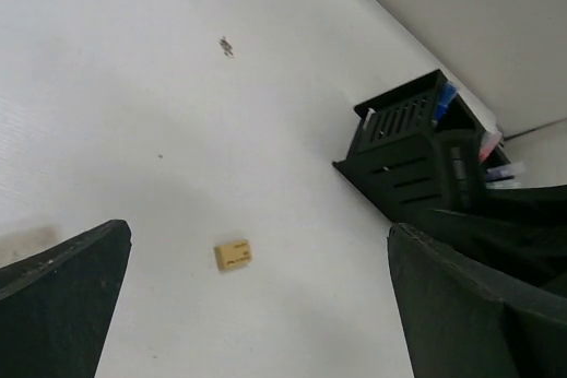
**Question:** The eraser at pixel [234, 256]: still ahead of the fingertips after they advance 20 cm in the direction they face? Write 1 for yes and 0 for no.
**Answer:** 0

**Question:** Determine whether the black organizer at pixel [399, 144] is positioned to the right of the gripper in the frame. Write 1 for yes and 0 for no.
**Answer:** 1

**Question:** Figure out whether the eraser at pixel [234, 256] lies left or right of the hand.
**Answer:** left

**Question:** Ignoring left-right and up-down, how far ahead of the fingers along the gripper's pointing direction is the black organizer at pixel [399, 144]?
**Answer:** 23.8 cm

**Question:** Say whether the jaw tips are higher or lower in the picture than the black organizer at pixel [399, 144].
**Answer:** lower

